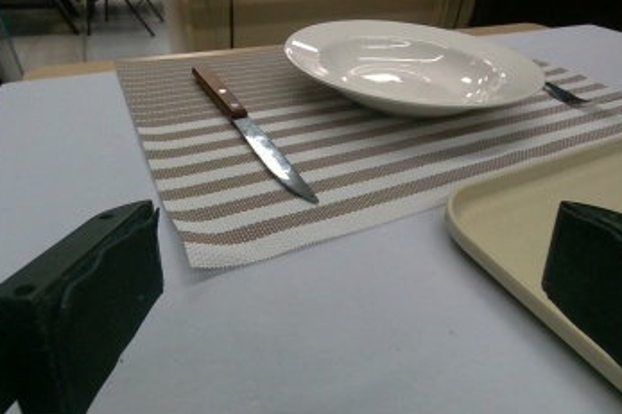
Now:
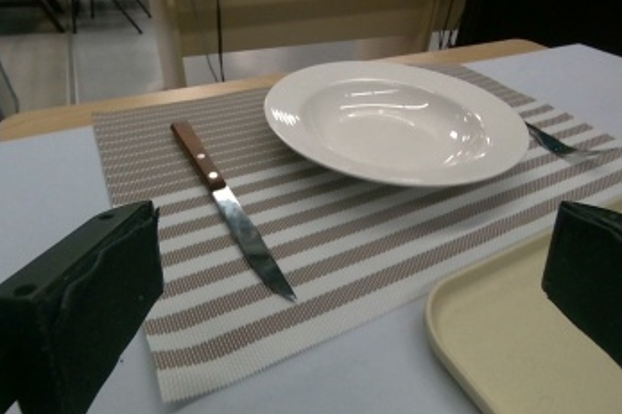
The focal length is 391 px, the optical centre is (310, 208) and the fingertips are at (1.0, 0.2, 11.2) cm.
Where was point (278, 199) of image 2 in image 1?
[298, 129]
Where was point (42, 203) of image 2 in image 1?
[68, 125]
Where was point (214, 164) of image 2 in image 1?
[235, 97]
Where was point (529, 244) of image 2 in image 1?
[548, 163]
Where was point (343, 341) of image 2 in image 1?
[365, 235]
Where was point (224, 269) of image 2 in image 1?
[247, 178]
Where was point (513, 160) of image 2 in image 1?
[528, 94]
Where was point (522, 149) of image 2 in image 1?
[536, 88]
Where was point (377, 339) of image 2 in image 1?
[399, 236]
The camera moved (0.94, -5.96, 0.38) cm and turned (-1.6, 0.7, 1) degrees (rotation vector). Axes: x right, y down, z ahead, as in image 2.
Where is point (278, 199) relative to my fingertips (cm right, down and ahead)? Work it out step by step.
Match in image 1: (298, 129)
Lens distortion: small
With the camera's turn undone = (298, 129) rotated by (1.6, -0.7, -1) degrees = (292, 118)
Disparity in y = 118 - 199 = -81 px
Pixels from centre = 118 - 208 = -90 px
Depth = (focal length × move down - pixels from centre × move ahead) / disparity = (391 × (-5.96) - (-90) × 0.38) / (-81) = (-2330.36 - (-34.2)) / (-81) = -2296.16 / (-81) = 28.3 cm
Right of the camera = (x - centre x) × depth / focal length = (278 - 310) × 28.3 / 391 = -2.3 cm
Down from the camera = (y - centre y) × depth / focal length = (199 - 208) × 28.3 / 391 = -0.7 cm
From the fingertips = (right, down, depth) - fingertips = (-2.3, -0.7, 28.3) - (1.0, 0.2, 11.2) = (-3.3, -0.9, 17.1) cm
Between the fingers? no
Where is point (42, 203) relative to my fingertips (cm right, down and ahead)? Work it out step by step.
Match in image 1: (68, 125)
Lens distortion: small
With the camera's turn undone = (68, 125) rotated by (1.6, -0.7, -1) degrees = (58, 117)
Disparity in y = 117 - 203 = -86 px
Pixels from centre = 117 - 208 = -91 px
Depth = (focal length × move down - pixels from centre × move ahead) / disparity = (391 × (-5.96) - (-91) × 0.38) / (-86) = (-2330.36 - (-34.58)) / (-86) = -2295.78 / (-86) = 26.7 cm
Right of the camera ≈ -18.5 cm
Down from the camera ≈ -0.3 cm
From the fingertips = (right, down, depth) - fingertips = (-18.5, -0.3, 26.7) - (1.0, 0.2, 11.2) = (-19.5, -0.5, 15.5) cm
Between the fingers? no
